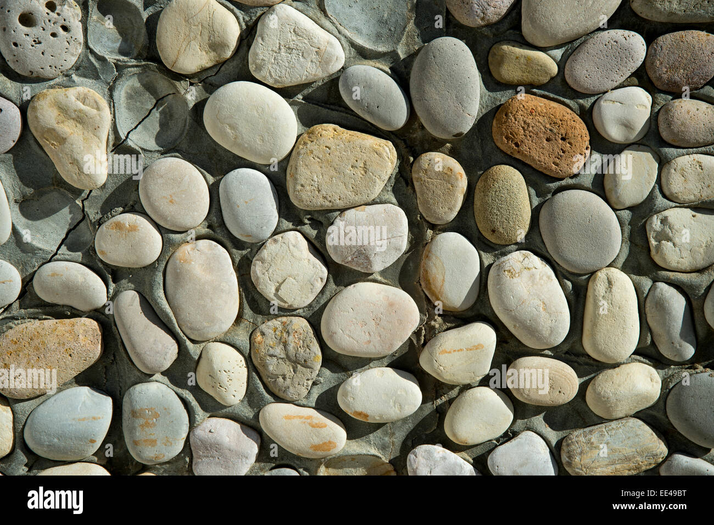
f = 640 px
Edge to edge, the stone with orange stain @ 302,429 spans 31 mm.
Edge to edge, the large white pebble @ 529,299 spans 44 mm.
At full length, the stone with orange stain @ 302,429 measures close to 58 mm.
